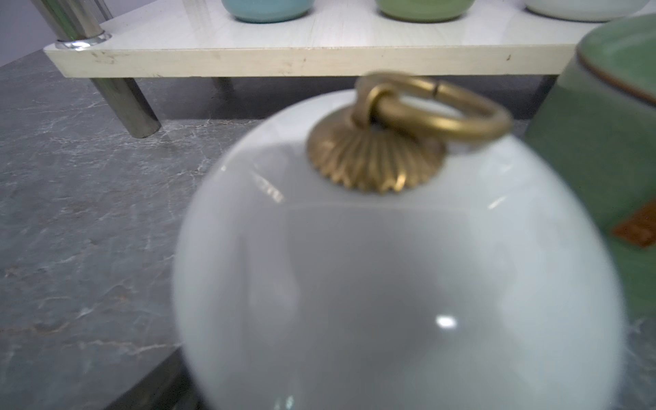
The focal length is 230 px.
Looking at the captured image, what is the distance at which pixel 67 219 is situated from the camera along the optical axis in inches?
5.57

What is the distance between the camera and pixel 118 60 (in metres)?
0.15

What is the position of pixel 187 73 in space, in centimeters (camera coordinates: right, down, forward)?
(-9.3, -7.8, 14.9)

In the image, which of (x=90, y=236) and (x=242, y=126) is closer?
(x=90, y=236)

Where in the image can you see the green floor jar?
[610, 142]

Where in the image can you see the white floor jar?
(390,283)

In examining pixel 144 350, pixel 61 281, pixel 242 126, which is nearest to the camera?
pixel 144 350

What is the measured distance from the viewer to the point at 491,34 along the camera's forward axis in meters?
0.14

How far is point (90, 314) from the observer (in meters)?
0.11

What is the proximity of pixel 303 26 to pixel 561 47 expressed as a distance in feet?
0.51

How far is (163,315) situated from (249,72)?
135 mm

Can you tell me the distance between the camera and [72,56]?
146 mm

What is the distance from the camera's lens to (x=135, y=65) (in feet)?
0.48

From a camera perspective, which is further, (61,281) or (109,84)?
(109,84)

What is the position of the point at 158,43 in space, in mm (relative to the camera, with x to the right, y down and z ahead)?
(-110, -94, 146)

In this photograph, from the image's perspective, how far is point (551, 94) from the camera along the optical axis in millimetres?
80

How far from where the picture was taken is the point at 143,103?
19.0 cm

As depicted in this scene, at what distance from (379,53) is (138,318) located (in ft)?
0.58

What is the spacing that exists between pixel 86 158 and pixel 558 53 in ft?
1.08
